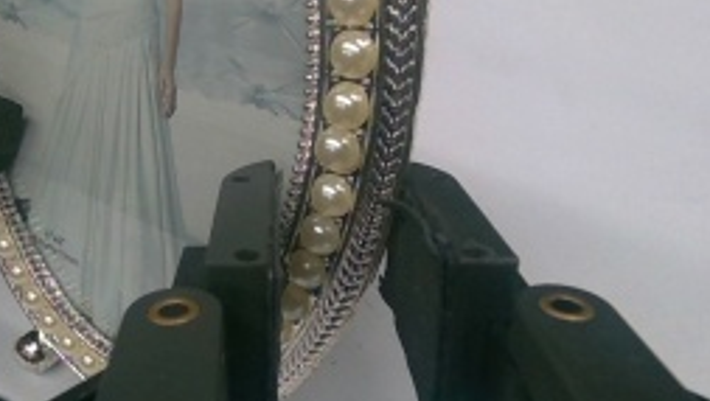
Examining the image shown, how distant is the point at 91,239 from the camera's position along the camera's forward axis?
0.14m

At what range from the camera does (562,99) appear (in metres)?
0.26

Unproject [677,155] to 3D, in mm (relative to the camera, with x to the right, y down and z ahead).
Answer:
(117, -17, 238)

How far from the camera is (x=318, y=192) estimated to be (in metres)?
0.09

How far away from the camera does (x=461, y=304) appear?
0.254 ft

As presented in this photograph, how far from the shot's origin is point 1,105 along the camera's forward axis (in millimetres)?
125

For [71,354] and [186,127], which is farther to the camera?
[71,354]

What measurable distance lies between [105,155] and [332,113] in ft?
0.23

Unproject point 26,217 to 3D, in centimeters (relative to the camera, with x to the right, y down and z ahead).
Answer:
(-8.6, 0.5, 15.1)

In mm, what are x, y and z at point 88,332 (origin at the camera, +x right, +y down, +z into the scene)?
(-67, 33, 148)

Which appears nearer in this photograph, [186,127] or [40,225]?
[186,127]

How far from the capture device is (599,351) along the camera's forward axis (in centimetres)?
6.6

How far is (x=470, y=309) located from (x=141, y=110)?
0.263 feet

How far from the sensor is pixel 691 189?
0.743 feet

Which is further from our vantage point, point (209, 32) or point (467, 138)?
point (467, 138)

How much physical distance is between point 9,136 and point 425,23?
0.10 m

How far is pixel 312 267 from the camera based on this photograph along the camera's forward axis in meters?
0.10

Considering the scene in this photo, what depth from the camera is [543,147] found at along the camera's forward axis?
0.783 feet

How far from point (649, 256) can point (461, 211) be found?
0.467 feet

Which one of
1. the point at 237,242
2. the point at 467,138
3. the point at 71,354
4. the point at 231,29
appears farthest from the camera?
the point at 467,138

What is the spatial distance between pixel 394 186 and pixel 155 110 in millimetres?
58

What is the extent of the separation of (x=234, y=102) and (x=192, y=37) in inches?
0.58

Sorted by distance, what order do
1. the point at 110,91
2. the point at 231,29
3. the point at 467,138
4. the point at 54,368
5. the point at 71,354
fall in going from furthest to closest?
the point at 467,138
the point at 54,368
the point at 71,354
the point at 110,91
the point at 231,29
